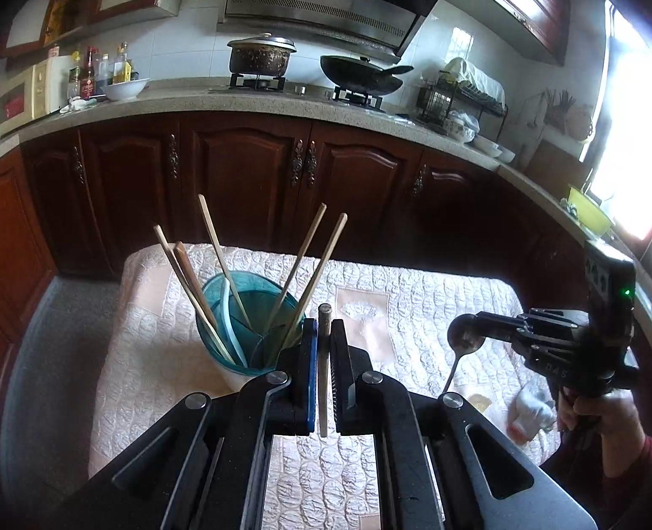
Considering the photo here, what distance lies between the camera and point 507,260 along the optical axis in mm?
879

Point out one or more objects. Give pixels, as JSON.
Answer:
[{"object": "wooden chopstick", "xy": [323, 383]}, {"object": "metal spoon", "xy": [454, 370]}]

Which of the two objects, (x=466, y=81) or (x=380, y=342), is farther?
(x=466, y=81)

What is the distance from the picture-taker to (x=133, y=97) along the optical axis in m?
0.565

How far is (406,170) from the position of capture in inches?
33.72

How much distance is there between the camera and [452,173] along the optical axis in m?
0.889

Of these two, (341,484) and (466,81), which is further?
(466,81)

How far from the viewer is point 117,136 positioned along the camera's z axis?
0.549m

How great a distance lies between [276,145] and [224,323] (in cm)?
61.9

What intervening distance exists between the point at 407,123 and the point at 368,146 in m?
0.183

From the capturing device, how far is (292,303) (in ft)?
1.005

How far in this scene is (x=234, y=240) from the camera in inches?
36.26

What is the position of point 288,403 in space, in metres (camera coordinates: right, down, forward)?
(-0.011, 0.042, 0.070)

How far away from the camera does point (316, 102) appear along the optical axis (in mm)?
661

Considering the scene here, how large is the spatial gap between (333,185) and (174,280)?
618mm

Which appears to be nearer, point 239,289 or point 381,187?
point 239,289

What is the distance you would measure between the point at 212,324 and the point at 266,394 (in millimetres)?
216

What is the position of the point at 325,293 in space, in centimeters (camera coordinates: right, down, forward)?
(-0.1, 5.0, 45.6)
